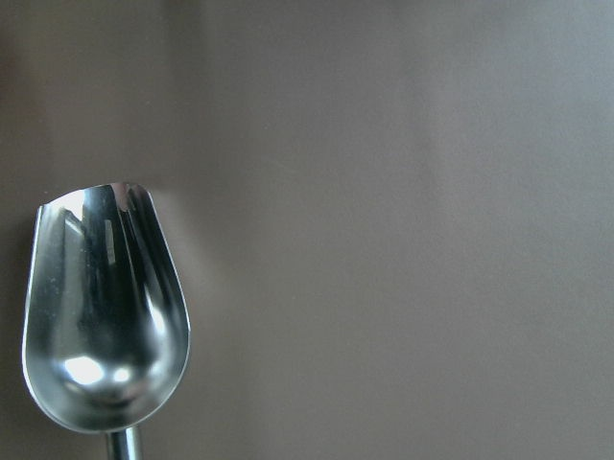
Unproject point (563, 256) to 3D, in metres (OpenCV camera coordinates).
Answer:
(0.169, 0.018, 0.293)

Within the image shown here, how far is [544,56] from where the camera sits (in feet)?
0.950

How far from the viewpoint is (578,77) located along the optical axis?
0.290 m

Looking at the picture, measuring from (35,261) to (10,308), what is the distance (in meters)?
0.055

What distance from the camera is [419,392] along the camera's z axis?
0.961 ft

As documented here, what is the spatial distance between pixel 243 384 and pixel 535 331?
196mm

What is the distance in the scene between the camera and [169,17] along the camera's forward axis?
0.286 meters

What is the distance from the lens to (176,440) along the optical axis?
0.291 m

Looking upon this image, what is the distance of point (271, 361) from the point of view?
0.955 ft

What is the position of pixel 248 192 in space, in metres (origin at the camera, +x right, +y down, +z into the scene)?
(-0.039, -0.024, 0.289)

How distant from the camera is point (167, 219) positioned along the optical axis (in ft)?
0.945

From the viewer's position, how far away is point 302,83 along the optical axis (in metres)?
0.288

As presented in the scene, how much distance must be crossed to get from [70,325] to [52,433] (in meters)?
0.085

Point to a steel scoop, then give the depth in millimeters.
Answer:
(105,312), 267 millimeters

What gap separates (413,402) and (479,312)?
0.073 m
